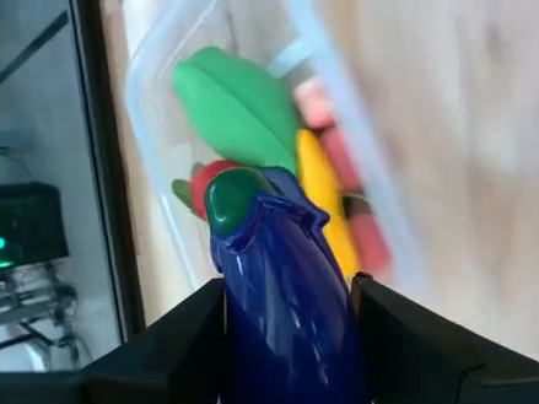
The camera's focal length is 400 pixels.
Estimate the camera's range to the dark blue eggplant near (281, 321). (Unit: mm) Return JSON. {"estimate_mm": 81}
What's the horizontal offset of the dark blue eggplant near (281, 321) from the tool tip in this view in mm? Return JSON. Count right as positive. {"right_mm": -4}
